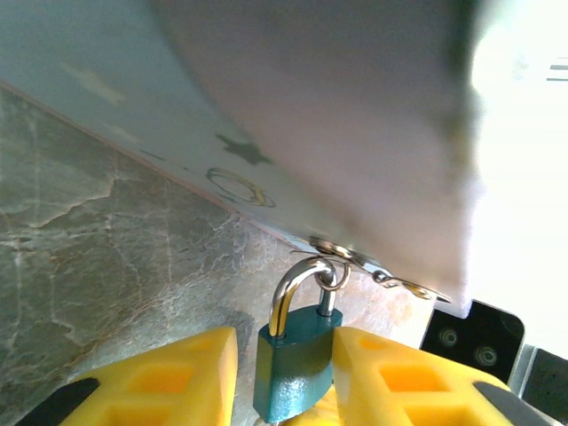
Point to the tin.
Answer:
[338,115]

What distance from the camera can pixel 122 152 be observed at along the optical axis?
78mm

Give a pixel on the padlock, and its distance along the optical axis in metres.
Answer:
(297, 364), 0.092 metres

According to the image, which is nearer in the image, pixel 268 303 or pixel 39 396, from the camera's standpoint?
pixel 39 396

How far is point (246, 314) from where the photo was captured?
0.466 ft

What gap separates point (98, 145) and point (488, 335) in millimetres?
166

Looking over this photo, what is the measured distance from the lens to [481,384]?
6.2cm

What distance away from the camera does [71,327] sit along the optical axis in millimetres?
80

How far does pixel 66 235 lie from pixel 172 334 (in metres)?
0.050

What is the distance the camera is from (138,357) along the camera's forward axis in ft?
0.238

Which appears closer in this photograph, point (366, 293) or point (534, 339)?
point (534, 339)

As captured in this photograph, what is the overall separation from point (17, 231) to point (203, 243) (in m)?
0.052

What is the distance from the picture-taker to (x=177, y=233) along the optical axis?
0.329ft

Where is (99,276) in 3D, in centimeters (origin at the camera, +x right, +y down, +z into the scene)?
(-4.3, 1.5, 8.3)

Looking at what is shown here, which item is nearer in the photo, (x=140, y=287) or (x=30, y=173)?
(x=30, y=173)

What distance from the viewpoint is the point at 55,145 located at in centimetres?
6.8

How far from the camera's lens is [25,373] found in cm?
7.4

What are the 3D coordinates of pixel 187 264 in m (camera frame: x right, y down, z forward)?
(-0.028, 0.016, 0.107)
